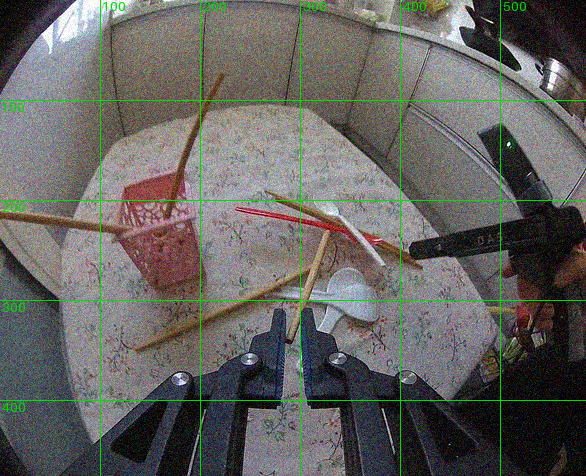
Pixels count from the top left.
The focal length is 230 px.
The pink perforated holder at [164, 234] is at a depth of seventeen centimetres.
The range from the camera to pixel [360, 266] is twenty-nine centimetres.
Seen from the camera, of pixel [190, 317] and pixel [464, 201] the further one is pixel [464, 201].
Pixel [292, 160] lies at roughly forty-one centimetres from the camera.
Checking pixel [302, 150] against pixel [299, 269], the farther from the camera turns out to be pixel [302, 150].
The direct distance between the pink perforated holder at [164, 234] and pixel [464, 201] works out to ninety-one centimetres.
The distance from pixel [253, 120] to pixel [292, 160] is twenty centimetres.
